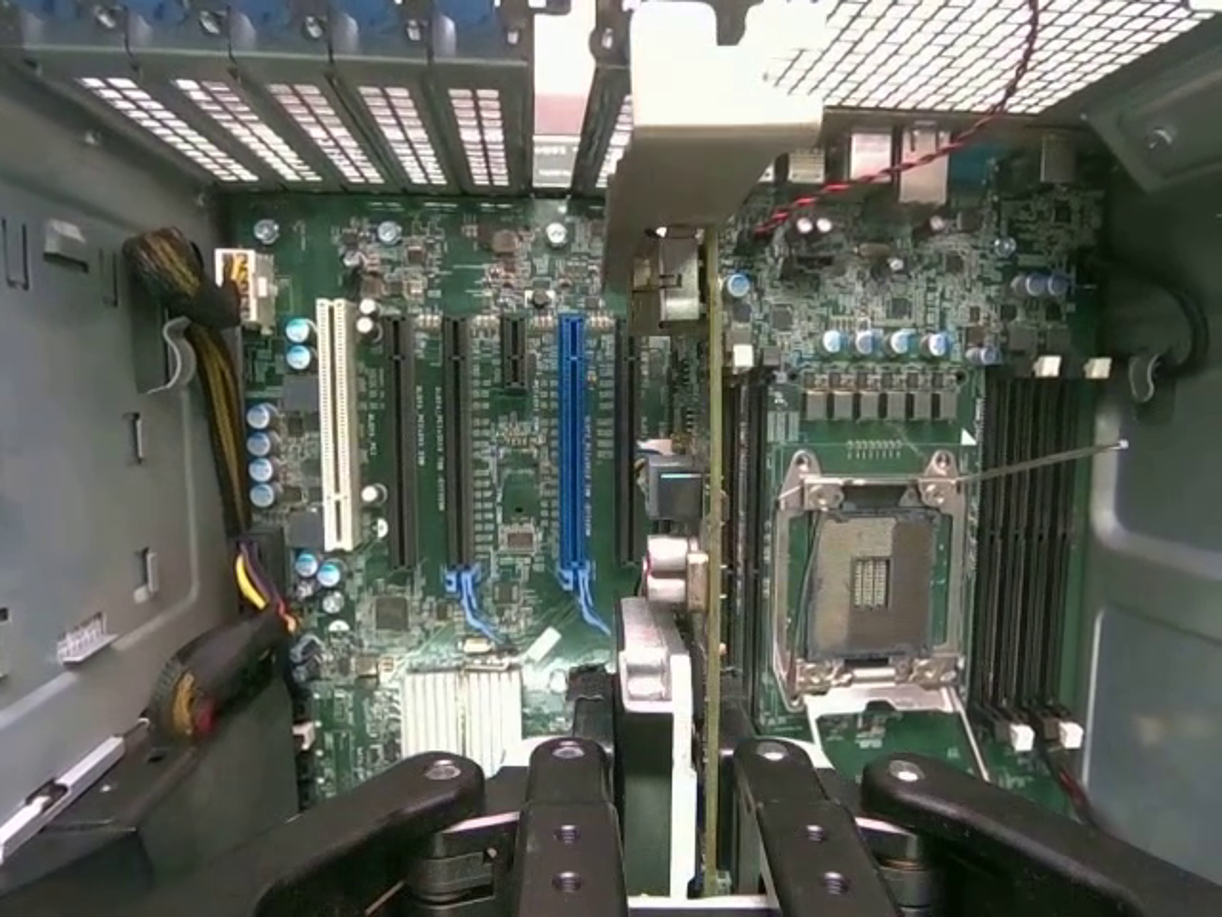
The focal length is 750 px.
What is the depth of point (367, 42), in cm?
15.5
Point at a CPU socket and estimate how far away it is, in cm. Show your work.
Pixel: (871, 572)
Endpoints: (866, 702), (869, 478)
Span in the image = √((869 - 866)² + (702 - 478)²) = 224 px
True span ≈ 8.6 cm
Distance from the camera = focal length · true span / span in the image = 750 · 8.6 / 224 = 28.8 cm
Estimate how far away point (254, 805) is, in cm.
22.4
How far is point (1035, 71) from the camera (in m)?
0.208
